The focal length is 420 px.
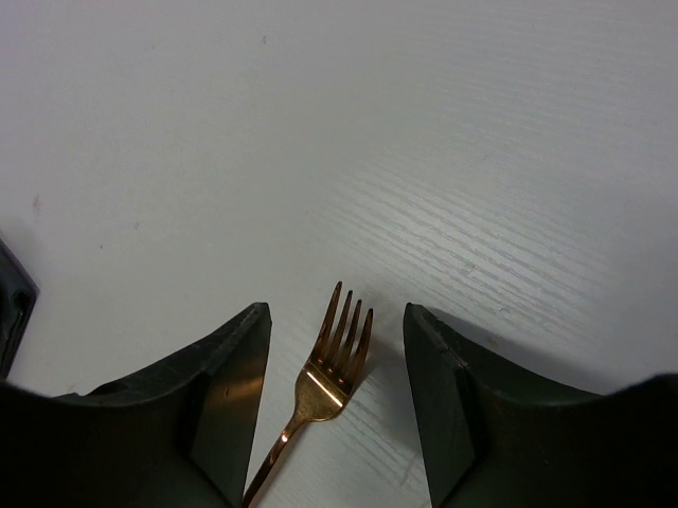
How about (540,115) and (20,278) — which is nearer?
(540,115)

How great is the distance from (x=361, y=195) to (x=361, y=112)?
37 mm

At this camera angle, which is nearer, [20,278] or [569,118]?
[569,118]

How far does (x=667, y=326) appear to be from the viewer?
0.116 m

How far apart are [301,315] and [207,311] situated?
0.194 feet

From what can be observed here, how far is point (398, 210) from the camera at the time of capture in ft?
0.538

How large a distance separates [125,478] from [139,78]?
0.280 metres

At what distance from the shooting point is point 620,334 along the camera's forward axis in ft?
0.399

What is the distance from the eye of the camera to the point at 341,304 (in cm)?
17.2

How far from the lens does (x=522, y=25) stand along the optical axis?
14.8 centimetres

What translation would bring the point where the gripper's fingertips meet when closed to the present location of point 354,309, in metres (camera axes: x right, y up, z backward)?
(0.008, -0.002, -0.019)

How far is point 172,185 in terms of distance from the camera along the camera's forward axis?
240 mm

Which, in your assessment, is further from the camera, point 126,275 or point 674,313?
point 126,275

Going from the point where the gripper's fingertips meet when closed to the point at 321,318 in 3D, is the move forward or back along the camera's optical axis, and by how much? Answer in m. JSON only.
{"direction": "forward", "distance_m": 0.027}

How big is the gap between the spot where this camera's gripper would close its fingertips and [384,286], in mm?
25

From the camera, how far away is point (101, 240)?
10.71 inches

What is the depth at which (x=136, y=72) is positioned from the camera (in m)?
0.276

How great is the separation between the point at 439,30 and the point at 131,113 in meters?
0.206

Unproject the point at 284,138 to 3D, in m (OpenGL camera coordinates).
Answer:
(-0.024, 0.055, -0.200)

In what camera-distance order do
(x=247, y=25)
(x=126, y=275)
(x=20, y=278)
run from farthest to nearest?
(x=20, y=278)
(x=126, y=275)
(x=247, y=25)

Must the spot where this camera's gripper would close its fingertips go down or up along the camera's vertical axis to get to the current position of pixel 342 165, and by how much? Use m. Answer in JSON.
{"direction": "up", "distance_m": 0.058}

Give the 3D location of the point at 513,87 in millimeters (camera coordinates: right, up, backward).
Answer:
(63, 59, -147)

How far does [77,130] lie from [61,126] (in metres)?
0.027

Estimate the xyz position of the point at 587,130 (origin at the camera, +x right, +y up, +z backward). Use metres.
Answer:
(0.081, 0.039, -0.133)

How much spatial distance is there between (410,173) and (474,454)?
0.378 feet

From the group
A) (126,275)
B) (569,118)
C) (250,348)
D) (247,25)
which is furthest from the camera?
(126,275)

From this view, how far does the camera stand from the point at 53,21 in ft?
1.162
